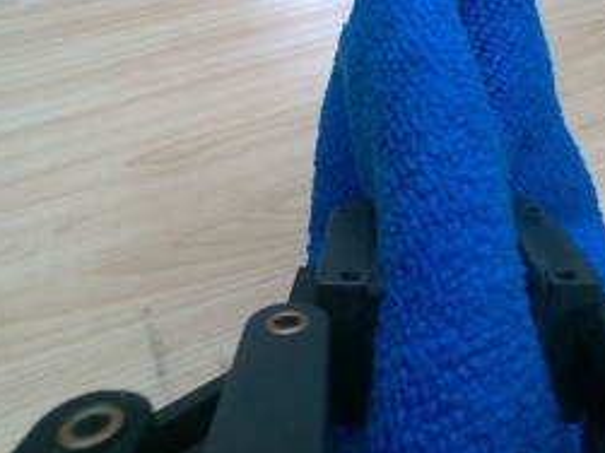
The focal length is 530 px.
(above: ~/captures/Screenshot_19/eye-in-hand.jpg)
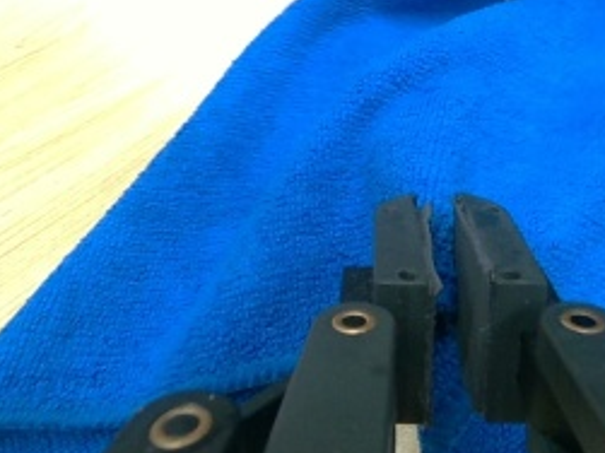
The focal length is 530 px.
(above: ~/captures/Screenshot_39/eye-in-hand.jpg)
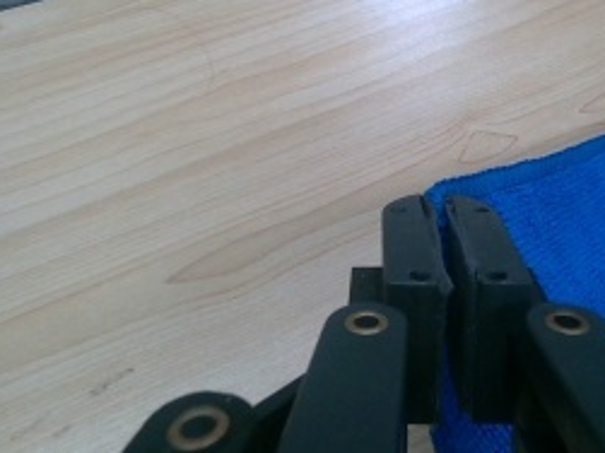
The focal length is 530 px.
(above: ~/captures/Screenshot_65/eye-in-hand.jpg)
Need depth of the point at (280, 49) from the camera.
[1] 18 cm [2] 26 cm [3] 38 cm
2
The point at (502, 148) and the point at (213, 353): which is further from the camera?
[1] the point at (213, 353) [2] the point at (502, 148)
2
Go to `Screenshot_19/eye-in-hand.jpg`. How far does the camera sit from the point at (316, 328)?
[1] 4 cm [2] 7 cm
2
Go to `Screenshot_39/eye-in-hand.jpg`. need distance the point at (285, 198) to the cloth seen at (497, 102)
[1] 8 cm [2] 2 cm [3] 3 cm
1
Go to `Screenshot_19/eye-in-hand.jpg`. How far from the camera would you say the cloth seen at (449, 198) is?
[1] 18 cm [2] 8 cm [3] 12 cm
2
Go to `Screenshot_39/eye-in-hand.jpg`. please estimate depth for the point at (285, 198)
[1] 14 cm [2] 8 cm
1
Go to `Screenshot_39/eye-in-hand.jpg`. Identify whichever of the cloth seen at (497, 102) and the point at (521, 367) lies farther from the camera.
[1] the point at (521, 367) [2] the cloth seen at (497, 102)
2
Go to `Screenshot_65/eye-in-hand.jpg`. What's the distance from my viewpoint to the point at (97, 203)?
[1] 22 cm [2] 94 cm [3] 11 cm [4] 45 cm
1
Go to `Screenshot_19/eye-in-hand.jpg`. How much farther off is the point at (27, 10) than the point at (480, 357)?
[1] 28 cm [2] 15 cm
1
